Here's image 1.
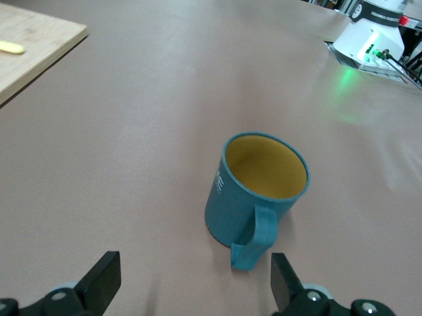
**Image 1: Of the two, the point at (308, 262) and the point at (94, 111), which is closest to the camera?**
point at (308, 262)

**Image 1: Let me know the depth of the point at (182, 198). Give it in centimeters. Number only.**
29.1

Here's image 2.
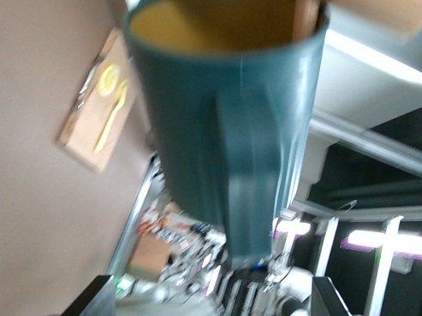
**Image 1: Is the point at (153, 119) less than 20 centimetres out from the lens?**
no

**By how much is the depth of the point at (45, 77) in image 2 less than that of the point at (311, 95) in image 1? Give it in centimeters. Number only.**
9.1

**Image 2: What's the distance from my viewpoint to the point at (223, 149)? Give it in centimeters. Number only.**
13.0

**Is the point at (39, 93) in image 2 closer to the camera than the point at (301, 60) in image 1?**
yes

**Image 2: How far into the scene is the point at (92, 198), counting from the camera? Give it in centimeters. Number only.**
97.3

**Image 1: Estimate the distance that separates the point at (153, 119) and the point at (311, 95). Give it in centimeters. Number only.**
36.1

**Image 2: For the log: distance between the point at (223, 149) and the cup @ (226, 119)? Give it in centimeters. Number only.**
1.2

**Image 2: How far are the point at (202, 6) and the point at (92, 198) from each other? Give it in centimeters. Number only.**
88.9

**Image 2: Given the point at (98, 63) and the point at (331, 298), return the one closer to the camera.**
point at (331, 298)

